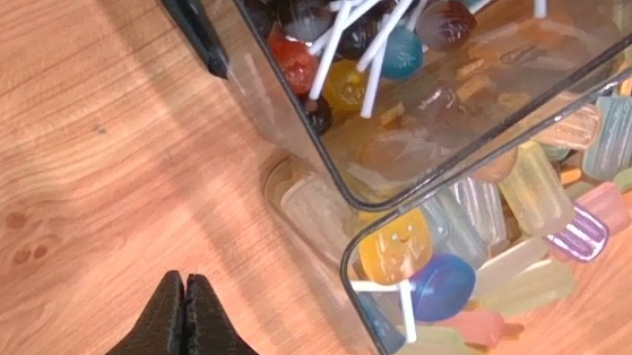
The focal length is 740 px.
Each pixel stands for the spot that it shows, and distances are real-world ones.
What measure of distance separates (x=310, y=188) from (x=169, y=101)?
1.85 inches

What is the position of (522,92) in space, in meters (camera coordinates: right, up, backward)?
(0.051, 0.021, -0.198)

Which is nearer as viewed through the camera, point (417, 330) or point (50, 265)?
point (50, 265)

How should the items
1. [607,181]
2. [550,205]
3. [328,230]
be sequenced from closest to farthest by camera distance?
[328,230] → [550,205] → [607,181]

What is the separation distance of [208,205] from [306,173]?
3.0 centimetres

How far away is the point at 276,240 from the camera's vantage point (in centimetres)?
22.2

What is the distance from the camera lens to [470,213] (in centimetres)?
22.8

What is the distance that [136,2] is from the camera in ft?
0.62

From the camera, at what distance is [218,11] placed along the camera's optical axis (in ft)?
0.59

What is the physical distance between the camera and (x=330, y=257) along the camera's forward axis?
21.5 centimetres

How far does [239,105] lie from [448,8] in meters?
0.06

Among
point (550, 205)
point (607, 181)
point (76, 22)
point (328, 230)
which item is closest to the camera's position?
point (76, 22)

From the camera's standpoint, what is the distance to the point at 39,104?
0.19m

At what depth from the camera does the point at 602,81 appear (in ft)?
0.64

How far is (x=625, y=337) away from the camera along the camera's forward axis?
0.28 metres

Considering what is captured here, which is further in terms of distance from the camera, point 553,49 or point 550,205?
point 550,205

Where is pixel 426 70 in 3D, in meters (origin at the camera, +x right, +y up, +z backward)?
(0.029, 0.029, -0.210)

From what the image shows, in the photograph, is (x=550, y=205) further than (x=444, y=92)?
Yes

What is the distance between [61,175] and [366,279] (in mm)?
89

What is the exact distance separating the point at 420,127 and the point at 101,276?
97 millimetres

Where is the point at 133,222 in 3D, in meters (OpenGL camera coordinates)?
(-0.052, -0.013, -0.204)

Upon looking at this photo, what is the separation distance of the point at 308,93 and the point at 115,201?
0.200 ft

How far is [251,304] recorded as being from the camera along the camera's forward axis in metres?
0.22
